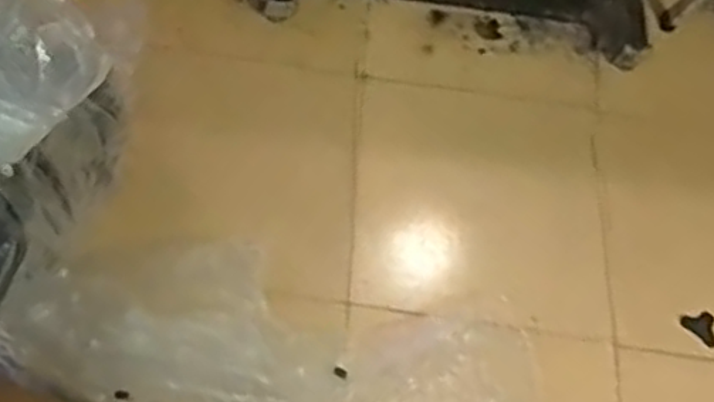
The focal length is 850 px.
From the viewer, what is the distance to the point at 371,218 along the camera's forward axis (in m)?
1.74

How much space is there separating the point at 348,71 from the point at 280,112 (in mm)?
178

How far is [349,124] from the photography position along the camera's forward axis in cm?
181.4

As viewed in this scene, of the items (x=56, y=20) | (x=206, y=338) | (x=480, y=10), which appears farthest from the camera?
(x=480, y=10)

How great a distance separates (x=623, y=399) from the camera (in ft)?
5.51

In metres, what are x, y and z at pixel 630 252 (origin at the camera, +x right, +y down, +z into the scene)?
(0.526, 0.100, 1.841)

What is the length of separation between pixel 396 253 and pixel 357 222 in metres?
0.10

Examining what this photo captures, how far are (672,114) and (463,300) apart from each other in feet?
2.08

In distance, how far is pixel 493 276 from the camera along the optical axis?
1.76 metres

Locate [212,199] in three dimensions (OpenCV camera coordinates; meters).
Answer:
(-0.286, -0.002, 1.654)

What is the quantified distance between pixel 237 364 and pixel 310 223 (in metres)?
0.34

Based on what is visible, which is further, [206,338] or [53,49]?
[206,338]

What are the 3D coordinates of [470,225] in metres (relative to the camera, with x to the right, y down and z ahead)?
(0.215, 0.047, 1.783)

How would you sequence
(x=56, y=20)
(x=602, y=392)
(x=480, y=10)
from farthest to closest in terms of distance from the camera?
(x=480, y=10), (x=602, y=392), (x=56, y=20)

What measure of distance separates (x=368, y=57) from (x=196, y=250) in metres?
0.62

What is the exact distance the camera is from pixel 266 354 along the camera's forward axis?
59.01 inches

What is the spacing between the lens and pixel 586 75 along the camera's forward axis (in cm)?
190.8

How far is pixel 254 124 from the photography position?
1757mm

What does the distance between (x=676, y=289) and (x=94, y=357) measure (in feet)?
3.70

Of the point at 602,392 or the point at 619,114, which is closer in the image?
the point at 602,392

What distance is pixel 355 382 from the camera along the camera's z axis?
1544mm

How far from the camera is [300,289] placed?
1.57 meters

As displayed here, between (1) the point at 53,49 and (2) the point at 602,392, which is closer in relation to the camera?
(1) the point at 53,49
